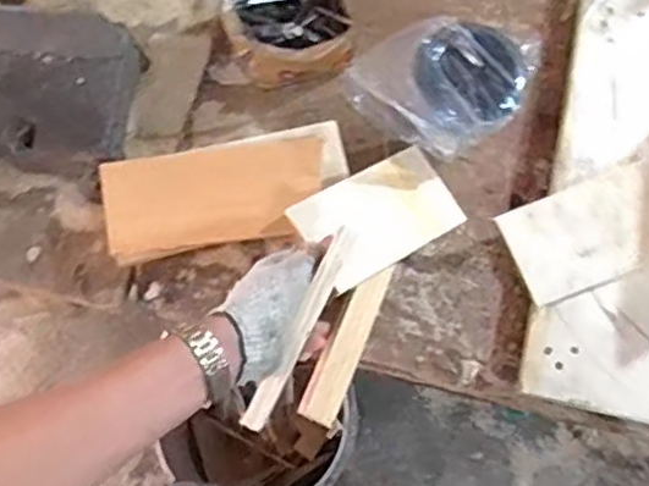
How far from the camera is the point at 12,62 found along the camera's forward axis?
0.709m

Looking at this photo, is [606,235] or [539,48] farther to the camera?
[539,48]

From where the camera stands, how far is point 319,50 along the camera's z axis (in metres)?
0.680

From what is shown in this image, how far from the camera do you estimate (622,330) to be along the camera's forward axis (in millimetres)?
631

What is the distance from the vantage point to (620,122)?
68.0 centimetres

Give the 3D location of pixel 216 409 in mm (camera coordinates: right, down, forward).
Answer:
(-190, 295, 1297)

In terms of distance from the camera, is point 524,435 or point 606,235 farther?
point 524,435

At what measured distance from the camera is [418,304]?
68.1 centimetres

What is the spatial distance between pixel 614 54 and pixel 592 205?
6.55 inches

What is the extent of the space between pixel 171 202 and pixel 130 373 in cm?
22.6

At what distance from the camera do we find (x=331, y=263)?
591mm

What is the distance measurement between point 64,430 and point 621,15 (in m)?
0.625

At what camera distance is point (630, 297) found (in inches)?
25.00

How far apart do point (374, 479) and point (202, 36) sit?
35.05 inches

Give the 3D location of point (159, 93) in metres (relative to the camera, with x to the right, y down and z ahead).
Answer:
(-0.173, -0.157, 0.771)

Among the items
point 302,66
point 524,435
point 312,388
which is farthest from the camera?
point 524,435

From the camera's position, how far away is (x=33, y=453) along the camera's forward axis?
44.1 cm

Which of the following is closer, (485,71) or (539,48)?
(485,71)

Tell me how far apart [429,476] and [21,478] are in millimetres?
1029

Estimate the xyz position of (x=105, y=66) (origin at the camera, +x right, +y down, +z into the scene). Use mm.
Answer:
(-211, -170, 710)

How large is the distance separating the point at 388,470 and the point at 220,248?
794 mm

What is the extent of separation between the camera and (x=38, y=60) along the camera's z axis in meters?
0.709

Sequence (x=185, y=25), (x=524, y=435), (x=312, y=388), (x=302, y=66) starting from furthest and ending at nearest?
(x=524, y=435), (x=185, y=25), (x=302, y=66), (x=312, y=388)
